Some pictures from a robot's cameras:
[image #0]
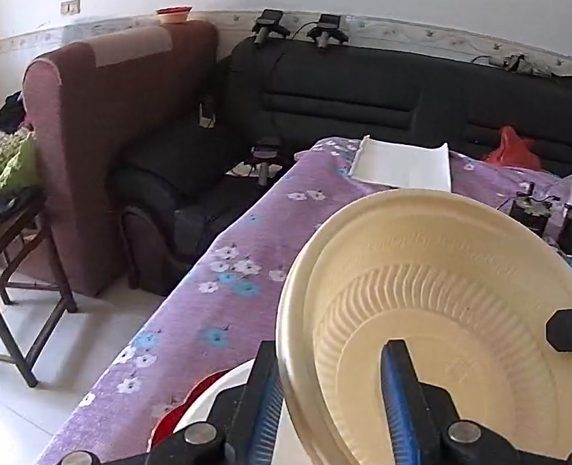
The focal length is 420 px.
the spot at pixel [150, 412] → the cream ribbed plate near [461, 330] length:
10 in
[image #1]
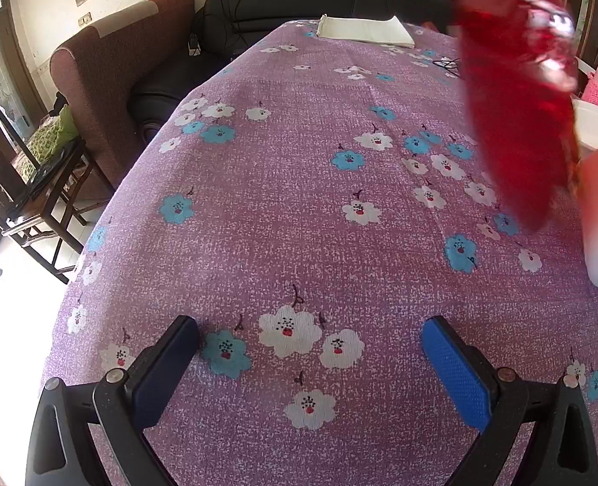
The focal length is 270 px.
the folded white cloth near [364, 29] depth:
15 in
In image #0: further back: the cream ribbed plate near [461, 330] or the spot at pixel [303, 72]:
the spot at pixel [303, 72]
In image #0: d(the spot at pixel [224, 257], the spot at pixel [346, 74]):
52 in
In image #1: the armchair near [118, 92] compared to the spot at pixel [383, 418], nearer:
the spot at pixel [383, 418]
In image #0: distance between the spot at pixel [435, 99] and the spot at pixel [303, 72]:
21 in
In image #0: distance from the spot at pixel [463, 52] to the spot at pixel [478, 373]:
70 in
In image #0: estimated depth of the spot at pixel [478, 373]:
6 in
